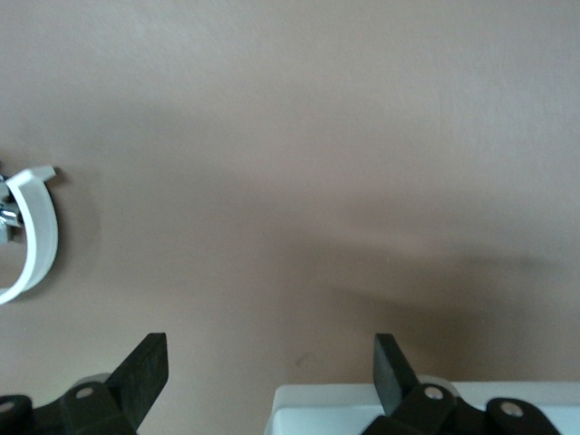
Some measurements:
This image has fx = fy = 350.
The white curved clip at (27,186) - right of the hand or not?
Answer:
no
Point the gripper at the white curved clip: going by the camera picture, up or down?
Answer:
up
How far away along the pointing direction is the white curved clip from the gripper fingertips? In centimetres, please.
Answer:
12.0 centimeters
